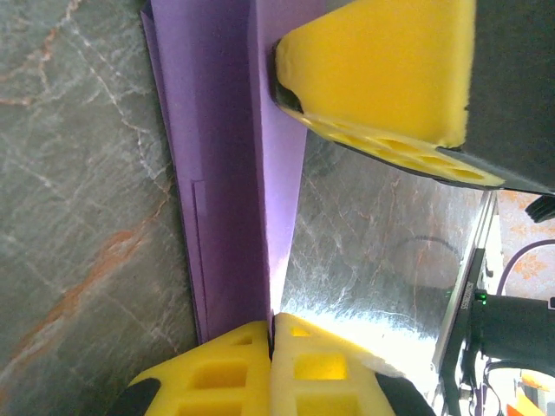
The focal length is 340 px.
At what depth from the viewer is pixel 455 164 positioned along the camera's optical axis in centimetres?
7.8

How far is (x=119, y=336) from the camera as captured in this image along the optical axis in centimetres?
7.0

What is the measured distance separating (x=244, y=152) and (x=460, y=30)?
56 millimetres

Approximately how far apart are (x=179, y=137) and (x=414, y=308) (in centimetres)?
20.1

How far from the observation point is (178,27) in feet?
0.255

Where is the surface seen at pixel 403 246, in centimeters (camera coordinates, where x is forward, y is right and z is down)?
(20.6, 7.9, 2.3)

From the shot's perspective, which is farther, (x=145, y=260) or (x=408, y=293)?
(x=408, y=293)

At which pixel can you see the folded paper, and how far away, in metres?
[224,173], 0.089 metres

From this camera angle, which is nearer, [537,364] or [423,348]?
[423,348]

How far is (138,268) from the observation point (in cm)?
7.3

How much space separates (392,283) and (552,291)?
23.62 inches

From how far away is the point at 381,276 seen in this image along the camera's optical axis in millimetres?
178

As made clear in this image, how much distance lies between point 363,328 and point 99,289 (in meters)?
0.128

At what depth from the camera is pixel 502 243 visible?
603 mm

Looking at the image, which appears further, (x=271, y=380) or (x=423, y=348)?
(x=423, y=348)

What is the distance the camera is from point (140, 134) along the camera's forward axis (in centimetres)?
7.4

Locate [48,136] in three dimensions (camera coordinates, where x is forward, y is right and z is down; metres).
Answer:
(0.060, -0.040, -0.013)

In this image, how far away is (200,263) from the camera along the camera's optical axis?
85 mm
